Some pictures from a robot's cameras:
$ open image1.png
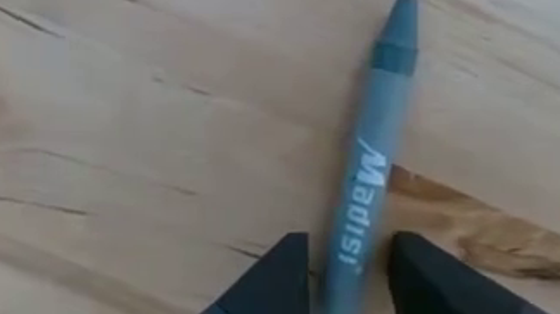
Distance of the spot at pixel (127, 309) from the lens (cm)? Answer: 11.4 centimetres
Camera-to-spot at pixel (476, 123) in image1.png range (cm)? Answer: 10.3 centimetres
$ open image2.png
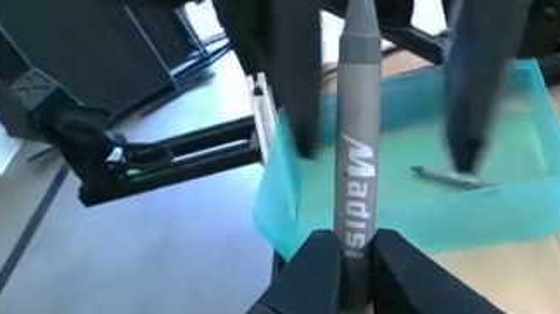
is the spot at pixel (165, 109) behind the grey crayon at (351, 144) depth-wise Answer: yes
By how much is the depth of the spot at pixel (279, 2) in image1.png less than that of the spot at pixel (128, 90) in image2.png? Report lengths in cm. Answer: 271.5 centimetres
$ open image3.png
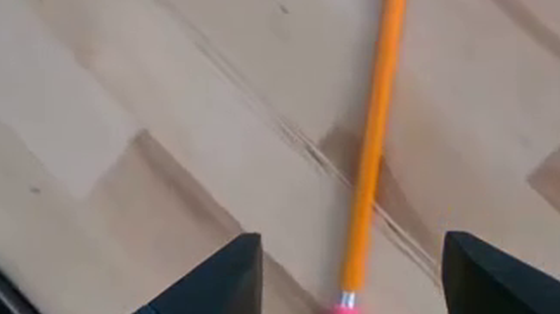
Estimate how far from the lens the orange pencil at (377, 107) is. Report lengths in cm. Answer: 20.4 centimetres
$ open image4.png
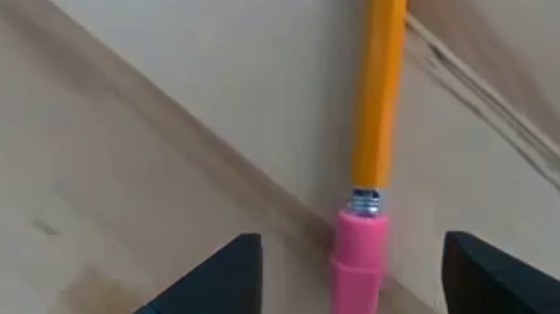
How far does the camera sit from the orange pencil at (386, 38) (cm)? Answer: 10.4 centimetres
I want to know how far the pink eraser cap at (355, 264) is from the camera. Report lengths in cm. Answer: 11.6 centimetres
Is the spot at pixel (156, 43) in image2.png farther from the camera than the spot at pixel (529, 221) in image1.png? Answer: yes
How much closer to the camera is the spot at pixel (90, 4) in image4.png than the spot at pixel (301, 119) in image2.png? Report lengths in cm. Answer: 2.2 centimetres
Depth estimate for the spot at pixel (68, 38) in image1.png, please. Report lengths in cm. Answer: 10.6 centimetres
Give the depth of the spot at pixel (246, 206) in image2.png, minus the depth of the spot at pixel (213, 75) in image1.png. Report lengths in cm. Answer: 182.7 centimetres
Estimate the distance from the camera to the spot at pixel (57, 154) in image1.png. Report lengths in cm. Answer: 11.0 centimetres
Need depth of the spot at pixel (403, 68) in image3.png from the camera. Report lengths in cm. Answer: 20.3 centimetres
